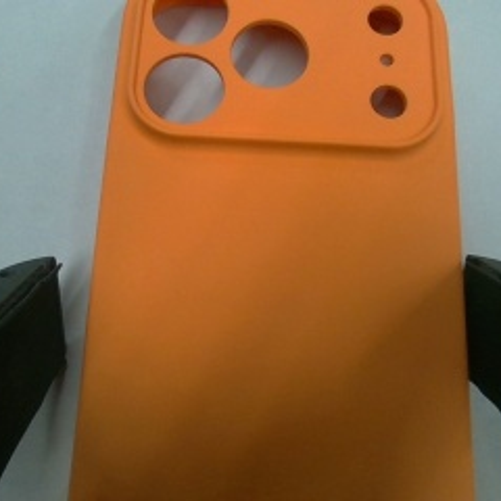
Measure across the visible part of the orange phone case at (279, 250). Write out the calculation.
Actual size ≈ 6.9 cm
Edges: (97, 250), (460, 250)
Size in pixels = 460 - 97 = 363 px
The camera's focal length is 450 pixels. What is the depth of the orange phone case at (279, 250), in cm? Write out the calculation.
Distance = focal length × actual size / size in pixels = 450 × 6.9 / 363 = 8.6 cm
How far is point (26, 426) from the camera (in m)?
0.076
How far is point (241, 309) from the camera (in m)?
0.082
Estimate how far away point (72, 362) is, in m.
0.090
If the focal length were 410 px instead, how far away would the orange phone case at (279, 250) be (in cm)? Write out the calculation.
Distance = focal length × actual size / size in pixels = 410 × 6.9 / 363 = 7.8 cm
